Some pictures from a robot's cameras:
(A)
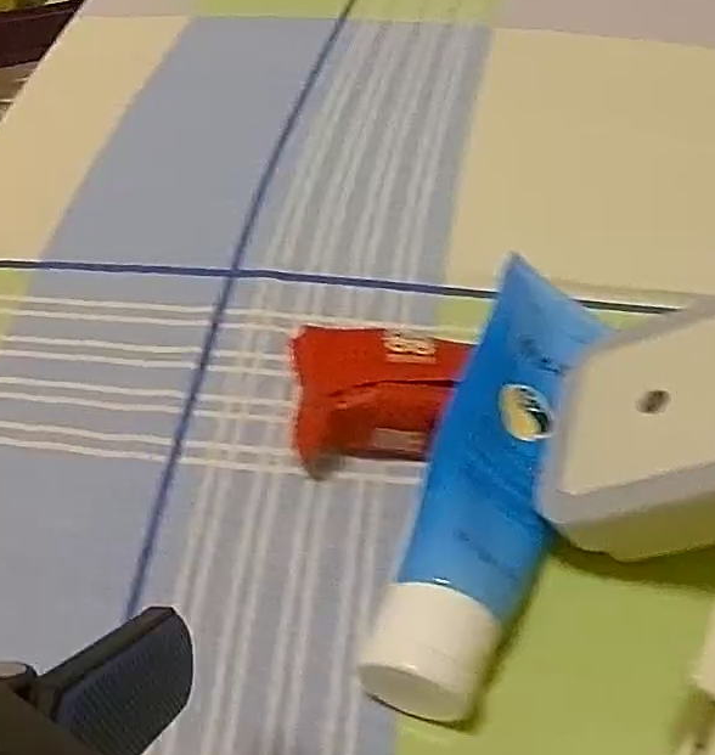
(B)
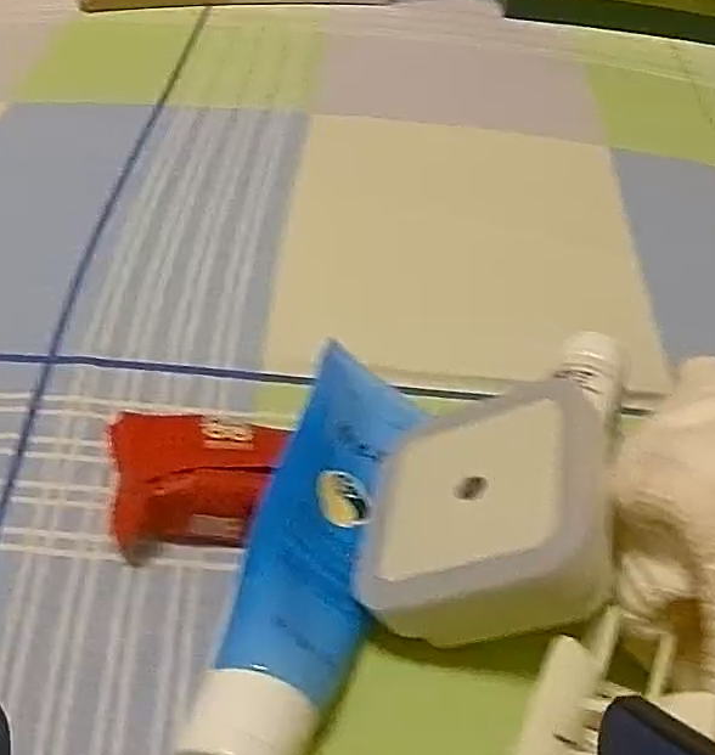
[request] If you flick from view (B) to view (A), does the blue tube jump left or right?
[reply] right
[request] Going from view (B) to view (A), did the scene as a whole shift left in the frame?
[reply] no
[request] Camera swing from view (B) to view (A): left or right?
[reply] left
